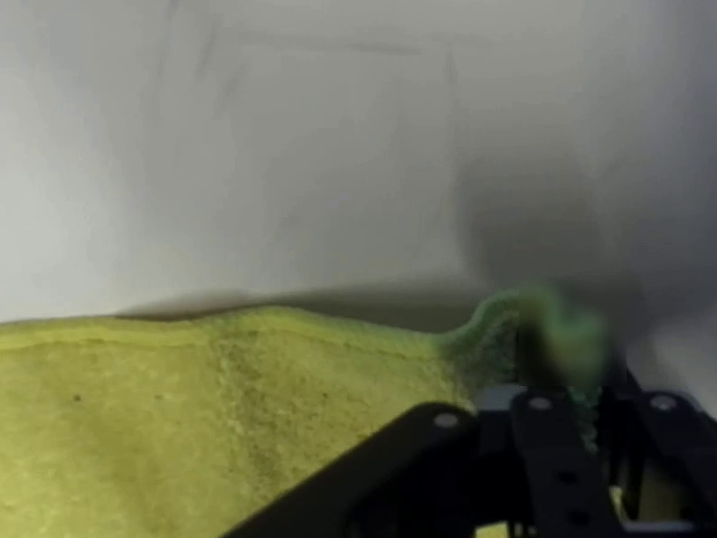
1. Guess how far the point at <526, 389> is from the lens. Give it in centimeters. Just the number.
13.6
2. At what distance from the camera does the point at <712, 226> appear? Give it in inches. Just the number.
6.1
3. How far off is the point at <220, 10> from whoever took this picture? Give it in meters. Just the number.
0.146
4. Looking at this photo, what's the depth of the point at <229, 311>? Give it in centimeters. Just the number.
17.4
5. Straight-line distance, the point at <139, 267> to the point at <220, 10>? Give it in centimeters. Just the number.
6.4
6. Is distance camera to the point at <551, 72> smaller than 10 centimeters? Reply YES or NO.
NO.
